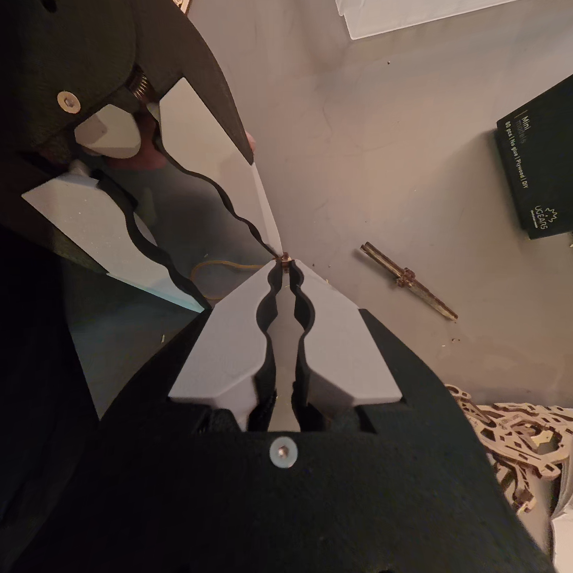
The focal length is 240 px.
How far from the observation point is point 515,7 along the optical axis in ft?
0.631

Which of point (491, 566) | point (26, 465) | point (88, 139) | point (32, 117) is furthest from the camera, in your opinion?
point (26, 465)

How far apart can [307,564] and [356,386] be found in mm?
37

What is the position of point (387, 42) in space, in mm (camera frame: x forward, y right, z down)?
(187, 78, -189)

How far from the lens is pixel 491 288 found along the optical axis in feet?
0.621

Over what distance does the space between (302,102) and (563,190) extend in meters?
0.189

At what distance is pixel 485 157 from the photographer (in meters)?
0.190

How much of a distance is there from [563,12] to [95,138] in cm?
35.6

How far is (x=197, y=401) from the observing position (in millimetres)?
63

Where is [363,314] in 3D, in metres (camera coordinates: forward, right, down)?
(0.092, 0.029, 0.011)

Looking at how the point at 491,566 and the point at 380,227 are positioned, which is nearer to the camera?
the point at 491,566

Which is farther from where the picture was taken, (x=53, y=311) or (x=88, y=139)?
(x=53, y=311)

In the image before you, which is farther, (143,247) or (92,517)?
(143,247)

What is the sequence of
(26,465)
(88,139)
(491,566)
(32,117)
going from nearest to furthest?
(491,566), (32,117), (88,139), (26,465)

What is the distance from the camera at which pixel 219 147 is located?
0.108 m

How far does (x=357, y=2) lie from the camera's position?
0.156 meters

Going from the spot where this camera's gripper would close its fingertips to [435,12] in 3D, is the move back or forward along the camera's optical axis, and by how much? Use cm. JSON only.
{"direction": "forward", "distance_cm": 3.0}

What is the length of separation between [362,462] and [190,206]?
182mm

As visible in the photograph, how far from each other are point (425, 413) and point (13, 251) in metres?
0.254

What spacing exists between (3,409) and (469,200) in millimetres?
371

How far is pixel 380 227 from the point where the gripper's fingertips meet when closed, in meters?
0.085

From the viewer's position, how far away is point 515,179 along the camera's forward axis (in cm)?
18.0

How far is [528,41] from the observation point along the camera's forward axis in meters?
0.193

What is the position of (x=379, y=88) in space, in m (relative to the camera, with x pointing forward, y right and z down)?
(0.186, 0.072, -0.153)

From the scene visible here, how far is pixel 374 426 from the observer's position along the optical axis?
58 millimetres

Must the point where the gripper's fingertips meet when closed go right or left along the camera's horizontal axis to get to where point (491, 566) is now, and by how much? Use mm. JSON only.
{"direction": "right", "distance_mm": 31}

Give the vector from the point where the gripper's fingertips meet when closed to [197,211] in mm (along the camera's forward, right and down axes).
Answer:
(25, -67, -40)
